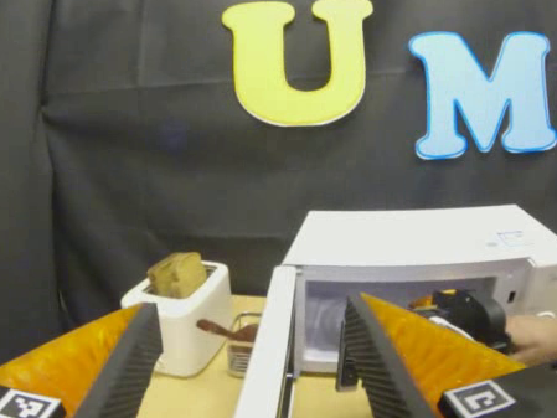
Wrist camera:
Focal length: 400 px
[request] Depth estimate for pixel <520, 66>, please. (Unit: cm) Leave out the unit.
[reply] 76.8
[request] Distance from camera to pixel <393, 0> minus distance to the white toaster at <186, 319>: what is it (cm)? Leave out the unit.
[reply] 20.9
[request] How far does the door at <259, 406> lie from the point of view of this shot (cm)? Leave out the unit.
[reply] 27.6
